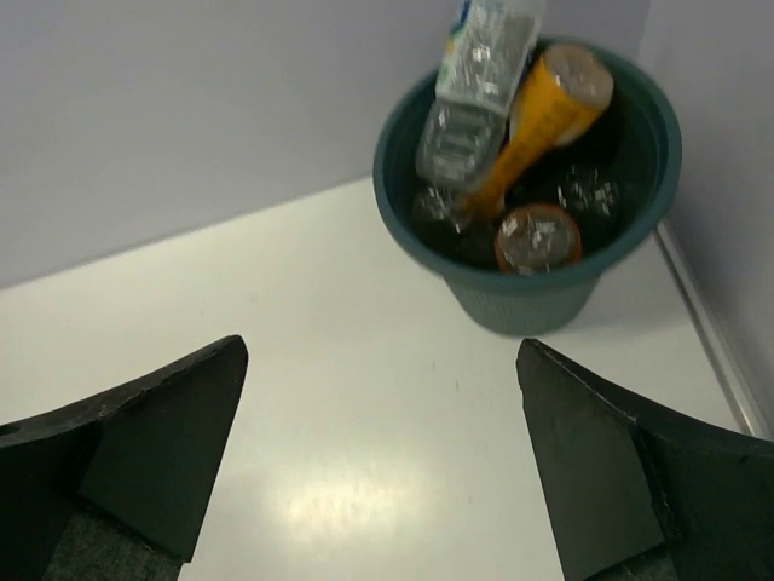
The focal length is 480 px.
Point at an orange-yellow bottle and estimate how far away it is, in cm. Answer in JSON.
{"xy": [565, 93], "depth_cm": 35.3}
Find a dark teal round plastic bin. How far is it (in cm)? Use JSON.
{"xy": [641, 142], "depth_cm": 37.6}
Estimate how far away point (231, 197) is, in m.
0.684
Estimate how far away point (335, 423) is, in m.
0.571
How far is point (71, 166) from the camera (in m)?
0.589
